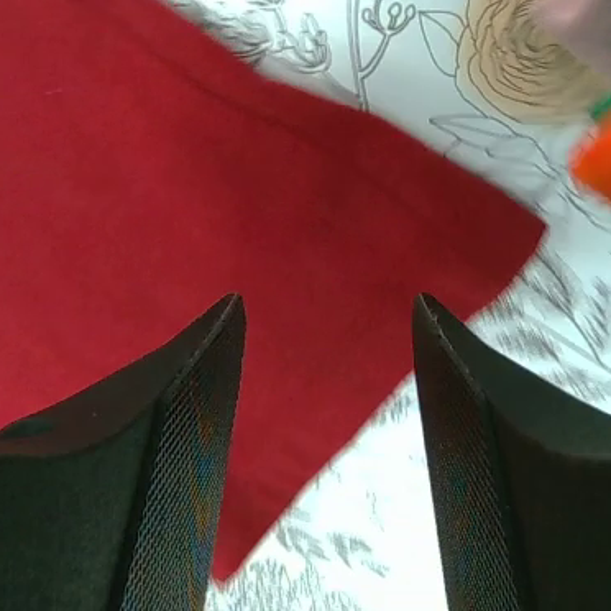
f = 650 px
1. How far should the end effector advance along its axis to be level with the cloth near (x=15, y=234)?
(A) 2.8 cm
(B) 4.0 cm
(B)
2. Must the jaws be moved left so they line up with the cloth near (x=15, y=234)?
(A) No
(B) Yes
(B)
